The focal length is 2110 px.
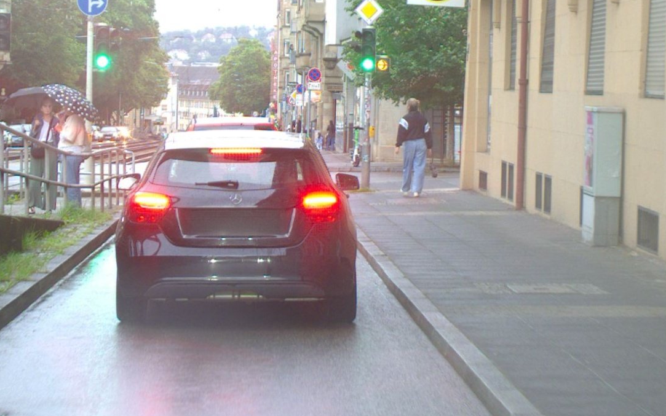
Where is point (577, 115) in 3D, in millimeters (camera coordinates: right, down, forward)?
(3253, -1219, 28127)

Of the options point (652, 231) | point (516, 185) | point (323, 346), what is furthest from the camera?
point (516, 185)

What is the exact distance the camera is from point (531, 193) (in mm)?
33003

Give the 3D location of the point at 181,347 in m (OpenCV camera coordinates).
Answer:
(-1.03, 0.94, 14.28)

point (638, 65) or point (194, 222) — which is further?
point (638, 65)

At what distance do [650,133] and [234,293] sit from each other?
8829 millimetres

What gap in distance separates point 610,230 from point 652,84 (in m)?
1.72

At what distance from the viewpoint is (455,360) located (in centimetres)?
1315

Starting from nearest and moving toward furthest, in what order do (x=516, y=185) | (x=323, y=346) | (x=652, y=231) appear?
(x=323, y=346) → (x=652, y=231) → (x=516, y=185)

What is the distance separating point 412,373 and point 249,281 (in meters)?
2.26

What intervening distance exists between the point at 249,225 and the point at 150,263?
74cm

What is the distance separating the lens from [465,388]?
12123mm

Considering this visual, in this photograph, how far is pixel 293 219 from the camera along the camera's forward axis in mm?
14518

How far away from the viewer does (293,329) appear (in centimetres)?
1491

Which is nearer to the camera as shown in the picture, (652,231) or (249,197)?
(249,197)

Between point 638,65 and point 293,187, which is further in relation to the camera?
point 638,65

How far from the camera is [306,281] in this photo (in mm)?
14719

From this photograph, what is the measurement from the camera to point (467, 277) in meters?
18.8

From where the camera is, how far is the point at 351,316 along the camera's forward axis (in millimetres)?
14932

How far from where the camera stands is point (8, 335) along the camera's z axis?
14354mm

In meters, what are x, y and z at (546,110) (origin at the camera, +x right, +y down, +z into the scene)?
(3.15, -1.43, 31.14)

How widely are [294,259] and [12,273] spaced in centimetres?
412

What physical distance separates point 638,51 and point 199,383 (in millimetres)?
12306
